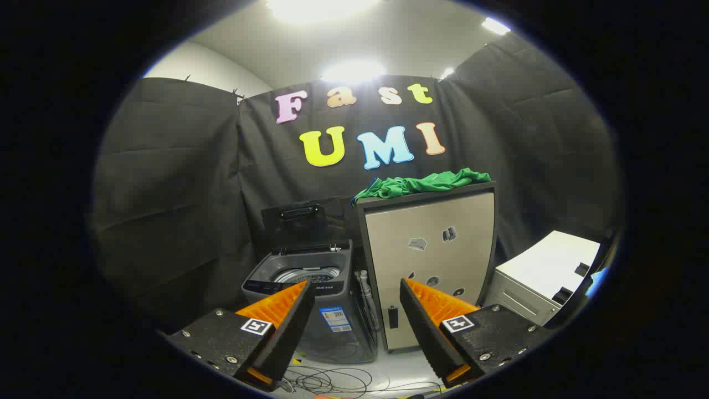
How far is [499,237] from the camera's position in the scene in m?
0.886

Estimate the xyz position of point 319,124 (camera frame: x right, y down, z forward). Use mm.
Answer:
(-285, -687, 1179)

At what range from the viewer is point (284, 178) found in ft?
3.761

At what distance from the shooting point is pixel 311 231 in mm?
714

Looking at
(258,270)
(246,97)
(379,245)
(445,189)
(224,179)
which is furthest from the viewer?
(246,97)

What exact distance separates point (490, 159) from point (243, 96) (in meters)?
2.057

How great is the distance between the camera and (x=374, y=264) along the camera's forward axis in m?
0.446

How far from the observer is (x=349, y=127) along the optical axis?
1.196 meters

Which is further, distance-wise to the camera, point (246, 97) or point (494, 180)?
point (246, 97)

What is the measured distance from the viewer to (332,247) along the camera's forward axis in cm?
69.8

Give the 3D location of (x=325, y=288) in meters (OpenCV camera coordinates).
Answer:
(-0.095, 0.272, 0.470)

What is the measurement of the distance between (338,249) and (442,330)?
25.36 inches

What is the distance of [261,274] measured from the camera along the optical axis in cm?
58.7

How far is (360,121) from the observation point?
3.900ft

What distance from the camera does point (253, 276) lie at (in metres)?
0.550

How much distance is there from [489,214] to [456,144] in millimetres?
1006

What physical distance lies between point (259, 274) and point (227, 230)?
0.528m

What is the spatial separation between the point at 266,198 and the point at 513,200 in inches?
62.29

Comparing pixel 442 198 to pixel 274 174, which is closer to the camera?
pixel 442 198

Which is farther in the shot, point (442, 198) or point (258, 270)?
point (258, 270)

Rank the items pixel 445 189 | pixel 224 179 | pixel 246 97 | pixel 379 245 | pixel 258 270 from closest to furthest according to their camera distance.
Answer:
pixel 445 189, pixel 379 245, pixel 258 270, pixel 224 179, pixel 246 97

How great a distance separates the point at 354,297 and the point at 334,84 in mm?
1633

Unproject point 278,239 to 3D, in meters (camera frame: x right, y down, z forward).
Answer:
(-0.347, 0.159, 0.724)
